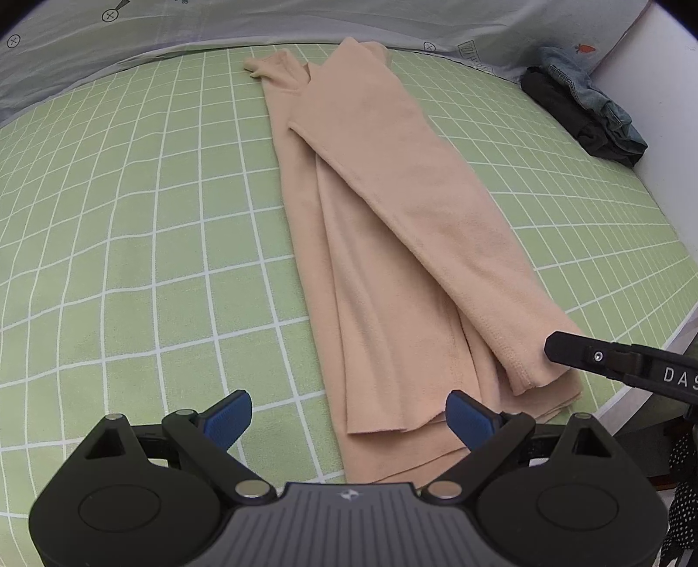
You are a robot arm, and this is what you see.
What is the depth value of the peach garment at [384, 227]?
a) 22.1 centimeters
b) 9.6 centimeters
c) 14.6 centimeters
a
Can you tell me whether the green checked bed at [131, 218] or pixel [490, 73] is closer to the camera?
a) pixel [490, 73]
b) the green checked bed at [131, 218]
b
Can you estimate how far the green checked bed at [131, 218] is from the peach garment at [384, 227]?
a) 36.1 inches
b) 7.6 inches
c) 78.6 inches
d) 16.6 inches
b
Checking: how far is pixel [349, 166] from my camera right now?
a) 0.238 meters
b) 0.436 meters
a
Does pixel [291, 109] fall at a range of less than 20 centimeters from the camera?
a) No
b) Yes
a
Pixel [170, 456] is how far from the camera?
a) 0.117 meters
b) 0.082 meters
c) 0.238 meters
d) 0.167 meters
b
